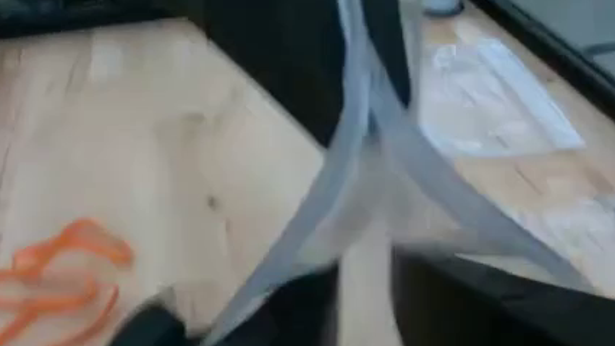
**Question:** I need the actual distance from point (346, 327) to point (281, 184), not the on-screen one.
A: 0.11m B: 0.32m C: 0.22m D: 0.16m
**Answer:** A: 0.11m

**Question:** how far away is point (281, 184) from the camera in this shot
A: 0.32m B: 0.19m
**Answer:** A: 0.32m

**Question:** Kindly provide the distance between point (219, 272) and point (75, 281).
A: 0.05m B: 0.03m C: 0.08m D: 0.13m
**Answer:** C: 0.08m

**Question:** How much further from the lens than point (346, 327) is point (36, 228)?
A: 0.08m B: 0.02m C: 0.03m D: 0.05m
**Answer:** D: 0.05m

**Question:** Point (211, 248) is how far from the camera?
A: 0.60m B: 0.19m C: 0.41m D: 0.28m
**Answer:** D: 0.28m

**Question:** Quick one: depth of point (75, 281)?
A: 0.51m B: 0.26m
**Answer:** B: 0.26m

